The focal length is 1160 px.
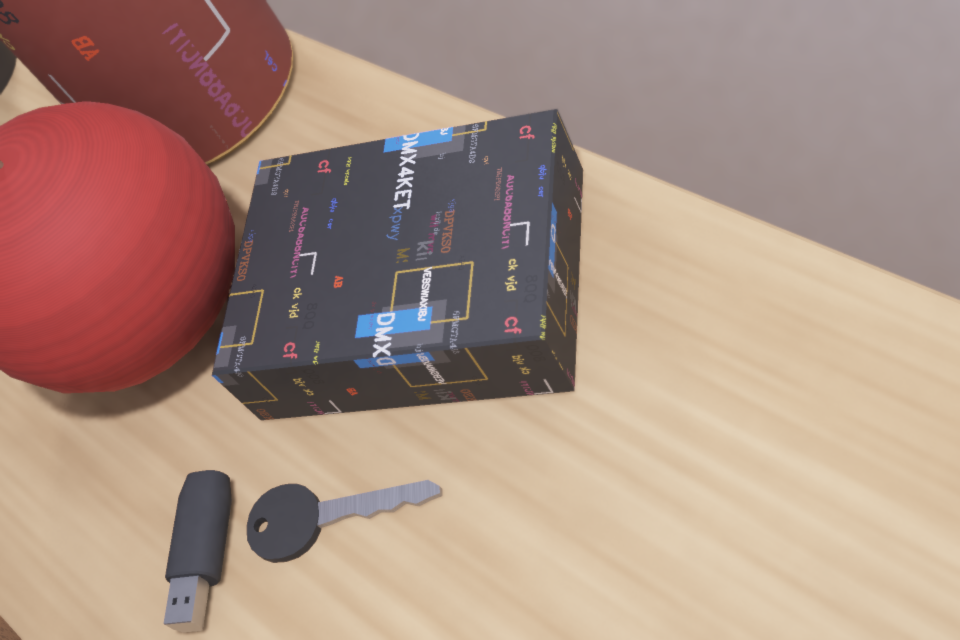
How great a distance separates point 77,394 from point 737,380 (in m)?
0.197

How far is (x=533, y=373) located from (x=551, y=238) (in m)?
0.034

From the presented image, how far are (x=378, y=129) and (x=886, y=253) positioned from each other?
12.39 inches

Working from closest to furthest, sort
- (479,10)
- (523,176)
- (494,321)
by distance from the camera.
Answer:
(494,321)
(523,176)
(479,10)

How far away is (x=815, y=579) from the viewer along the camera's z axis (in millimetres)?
248

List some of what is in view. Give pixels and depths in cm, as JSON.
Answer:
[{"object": "box", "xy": [408, 272], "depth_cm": 29.4}]

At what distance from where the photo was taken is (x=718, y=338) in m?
0.286

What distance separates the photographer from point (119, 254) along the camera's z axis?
290mm

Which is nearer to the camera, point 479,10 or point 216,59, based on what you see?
point 216,59

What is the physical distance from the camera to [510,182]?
298 mm

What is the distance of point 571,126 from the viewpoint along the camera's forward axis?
684 millimetres

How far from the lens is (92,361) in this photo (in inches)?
11.82

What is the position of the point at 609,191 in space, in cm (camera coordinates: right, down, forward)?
(3.6, -3.6, 32.1)

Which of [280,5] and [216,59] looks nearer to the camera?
[216,59]

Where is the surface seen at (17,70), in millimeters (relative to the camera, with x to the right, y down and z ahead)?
(-180, -97, 451)

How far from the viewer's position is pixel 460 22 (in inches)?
26.23

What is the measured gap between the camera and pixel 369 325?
0.948 ft

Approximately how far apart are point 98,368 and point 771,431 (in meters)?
0.171
